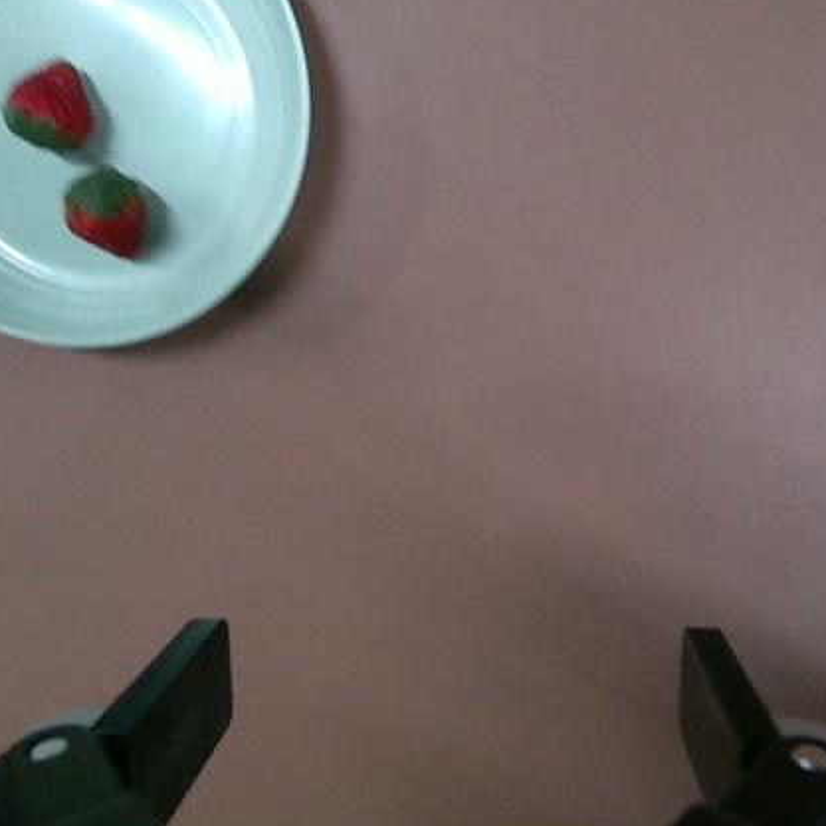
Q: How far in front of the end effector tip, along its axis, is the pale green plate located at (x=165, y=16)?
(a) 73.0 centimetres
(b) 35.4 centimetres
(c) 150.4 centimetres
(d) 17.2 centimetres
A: (d)
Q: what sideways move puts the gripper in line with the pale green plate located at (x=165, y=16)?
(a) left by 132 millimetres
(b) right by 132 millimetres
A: (a)
